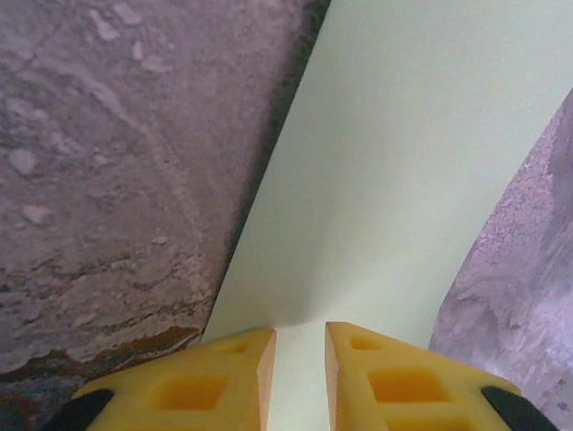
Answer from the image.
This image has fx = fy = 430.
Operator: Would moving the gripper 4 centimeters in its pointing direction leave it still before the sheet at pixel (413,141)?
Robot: No.
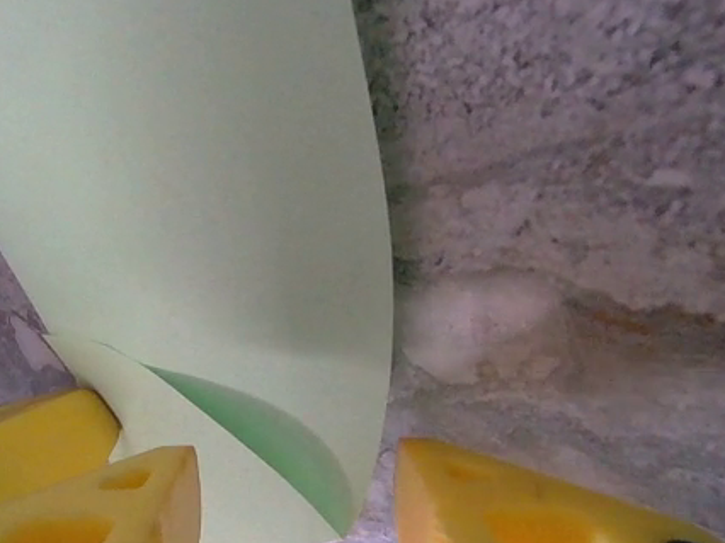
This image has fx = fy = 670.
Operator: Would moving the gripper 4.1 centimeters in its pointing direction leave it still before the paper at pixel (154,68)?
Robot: No.
